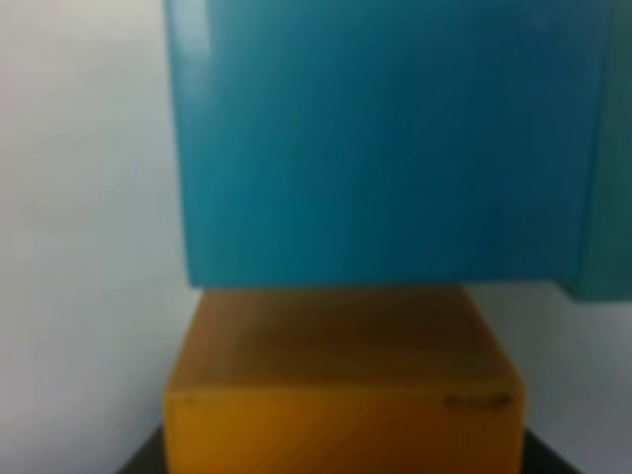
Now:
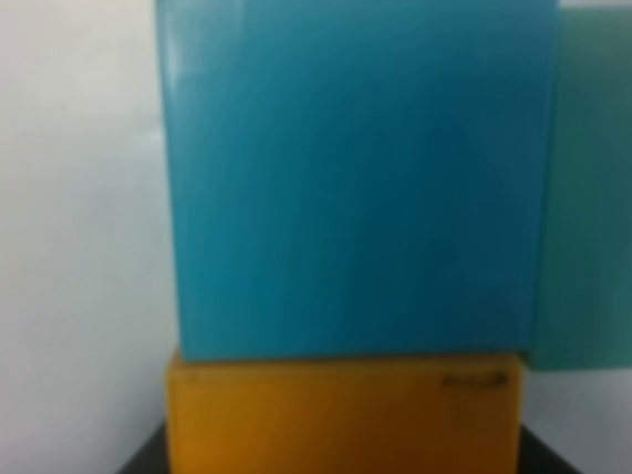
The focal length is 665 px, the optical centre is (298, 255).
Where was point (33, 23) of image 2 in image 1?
out of view
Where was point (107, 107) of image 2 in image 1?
out of view
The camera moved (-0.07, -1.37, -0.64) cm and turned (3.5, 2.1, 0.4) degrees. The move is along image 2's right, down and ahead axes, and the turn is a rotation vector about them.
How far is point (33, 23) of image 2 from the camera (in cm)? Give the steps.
Match in image 1: out of view, so can't triangulate
Depth by eye: about 9.5 cm
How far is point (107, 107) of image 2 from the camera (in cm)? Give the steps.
Match in image 1: out of view, so can't triangulate
Depth by eye: about 9.9 cm
